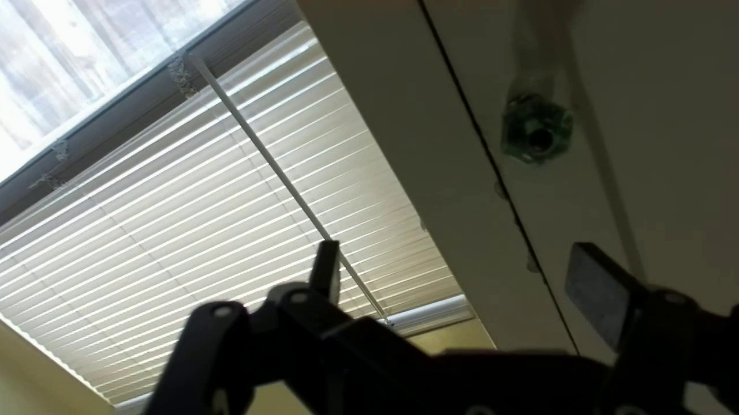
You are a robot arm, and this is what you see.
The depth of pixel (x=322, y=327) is 100 millimeters.
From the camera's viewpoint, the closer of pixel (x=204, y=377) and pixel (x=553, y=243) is pixel (x=204, y=377).
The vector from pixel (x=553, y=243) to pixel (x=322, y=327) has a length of 167 millimeters.
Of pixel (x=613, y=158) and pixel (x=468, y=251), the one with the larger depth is pixel (x=468, y=251).
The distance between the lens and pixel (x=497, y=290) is 251 millimeters.
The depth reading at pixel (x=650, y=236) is 221 millimeters.
